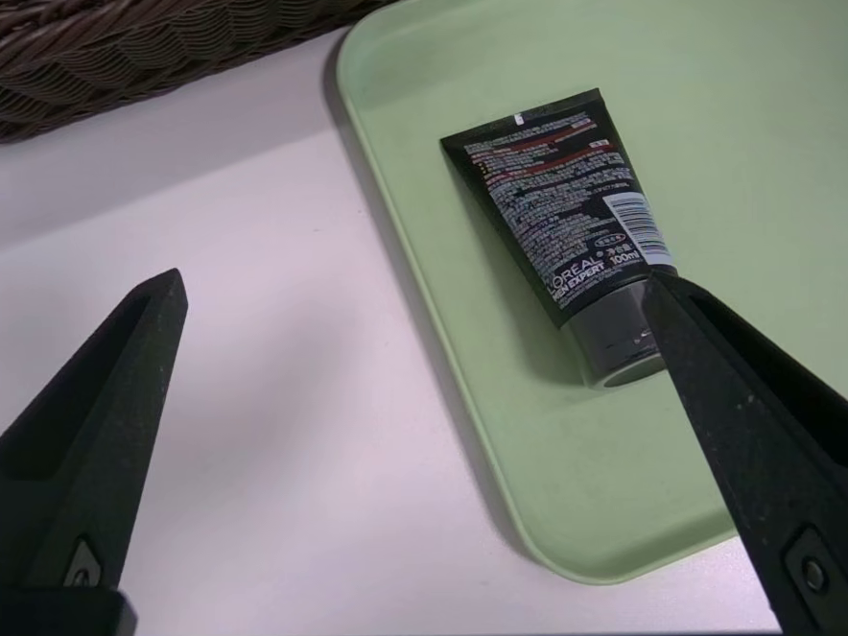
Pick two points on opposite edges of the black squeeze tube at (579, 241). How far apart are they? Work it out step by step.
Physical span ≈ 5.4 cm
Edges: (520, 268), (649, 210)
Span in the image = √((649 − 520)² + (268 − 210)²) = 141 px
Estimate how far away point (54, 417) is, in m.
0.084
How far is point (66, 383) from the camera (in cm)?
9.0
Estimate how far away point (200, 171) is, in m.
0.293
